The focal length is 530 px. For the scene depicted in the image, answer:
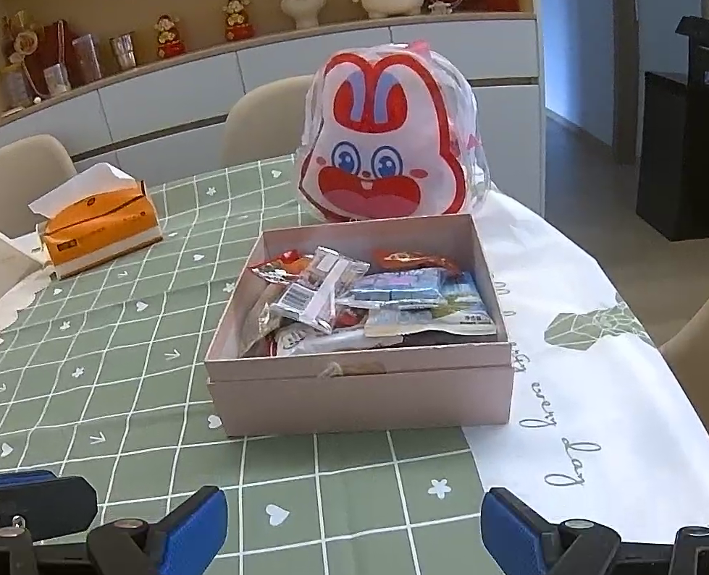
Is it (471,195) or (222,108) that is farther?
(222,108)

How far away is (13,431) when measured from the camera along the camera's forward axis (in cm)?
40.3

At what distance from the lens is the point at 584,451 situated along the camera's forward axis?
31.2cm

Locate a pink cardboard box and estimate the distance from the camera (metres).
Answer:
(361, 387), 0.337 metres

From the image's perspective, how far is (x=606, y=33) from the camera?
8.809 feet

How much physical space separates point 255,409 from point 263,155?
82.5cm

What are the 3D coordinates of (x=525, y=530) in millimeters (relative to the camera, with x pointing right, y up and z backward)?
(35, -48, -97)

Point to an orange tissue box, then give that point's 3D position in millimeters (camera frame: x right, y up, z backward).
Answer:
(103, 231), at (-325, 81, -653)

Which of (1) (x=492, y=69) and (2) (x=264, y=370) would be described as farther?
(1) (x=492, y=69)

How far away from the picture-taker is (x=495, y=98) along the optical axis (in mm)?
1476

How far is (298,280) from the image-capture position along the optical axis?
40.3cm

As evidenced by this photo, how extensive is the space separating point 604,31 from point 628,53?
19.0 cm

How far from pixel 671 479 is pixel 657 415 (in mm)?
55

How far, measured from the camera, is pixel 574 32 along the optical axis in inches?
118.68

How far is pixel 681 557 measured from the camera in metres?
0.07

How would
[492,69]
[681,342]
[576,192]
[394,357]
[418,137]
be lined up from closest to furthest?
[394,357], [418,137], [681,342], [492,69], [576,192]

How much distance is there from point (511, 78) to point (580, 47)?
82.26 inches

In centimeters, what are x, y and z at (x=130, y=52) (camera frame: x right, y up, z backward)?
(-70.0, 77.5, -150.9)

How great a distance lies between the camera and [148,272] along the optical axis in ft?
2.03
